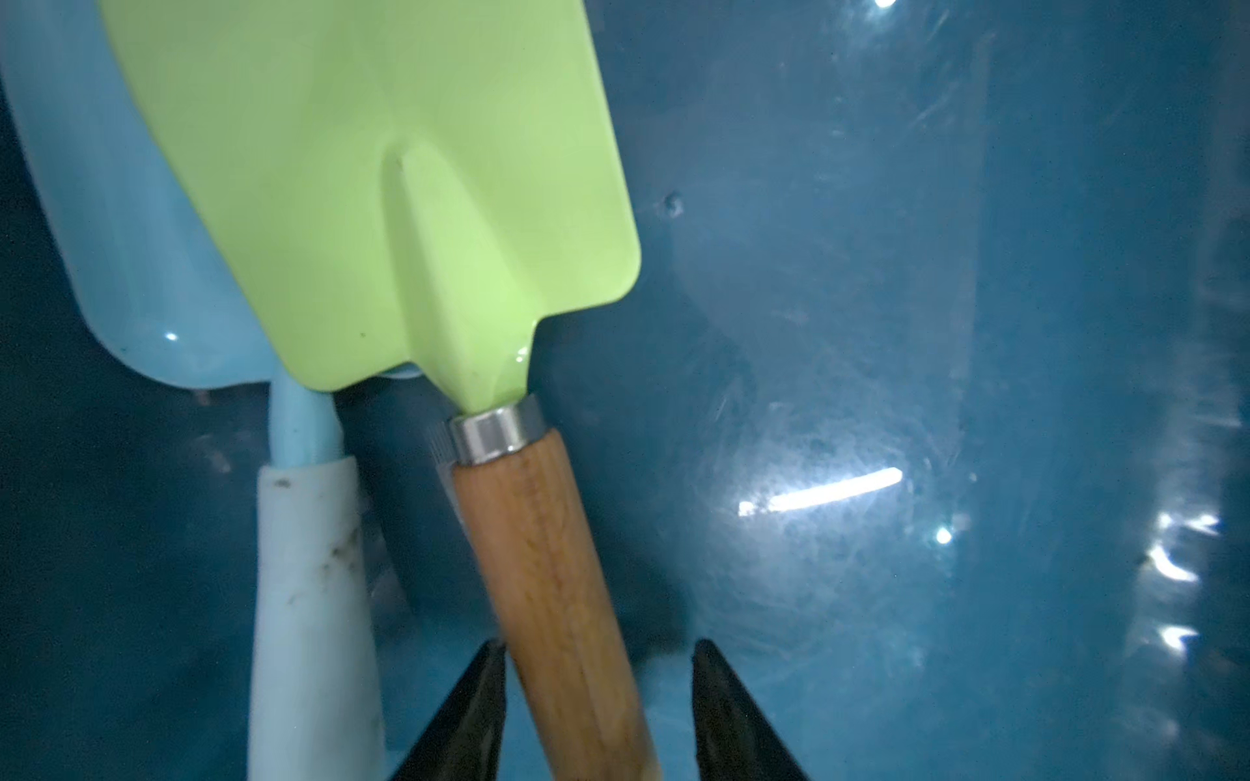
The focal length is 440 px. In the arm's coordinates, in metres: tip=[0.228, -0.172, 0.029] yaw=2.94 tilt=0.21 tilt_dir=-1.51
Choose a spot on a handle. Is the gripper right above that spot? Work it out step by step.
Handle: at (523, 513)
Going straight down, the gripper lands at: (607, 625)
Error right in the image ≈ -0.013 m
Error up in the image ≈ 0.034 m
Image right, in the arm's axes = (cos(yaw), sin(yaw)) = (cos(2.94), sin(2.94)) = (-0.980, 0.200)
Image up, in the arm's axes = (-sin(yaw), cos(yaw)) = (-0.200, -0.980)
Move = error right * image right + error up * image up = -0.013 * (-0.980, 0.200) + 0.034 * (-0.200, -0.980) = (0.006, -0.036) m
Target = tip + move = (0.228, -0.172) + (0.006, -0.036) = (0.234, -0.208) m
Distance to move = sqrt(0.006^2 + (-0.036)^2) = 0.036 m
Lined up (within 0.02 m)? 0.036 >= 0.02, so no
